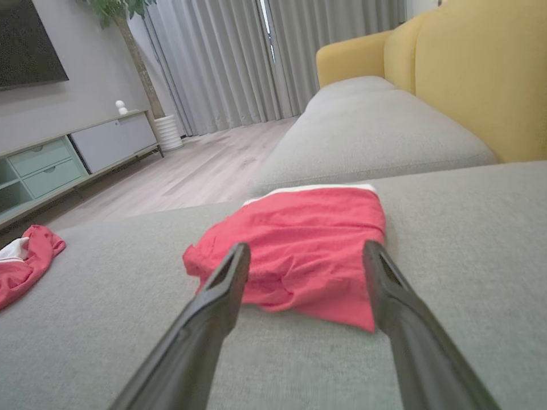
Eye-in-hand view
Operator: Given the surface at (537,150) and the surface at (401,303), return the one farther from the camera.
Robot: The surface at (537,150).
Operator: Measure how far the surface at (401,303) and the surface at (3,174) are from each other. (in millimetres)
Robot: 2456 mm.
Operator: How far is it from the surface at (425,165) over to the surface at (465,230) in millimetres?
Robot: 335 mm.
Operator: Hey, which is nearer the camera, the surface at (465,230) or the surface at (155,45)?
Robot: The surface at (465,230).
Operator: Where along the depth axis is the surface at (425,165), counting from the camera in millimetres?
Robot: 543 mm.
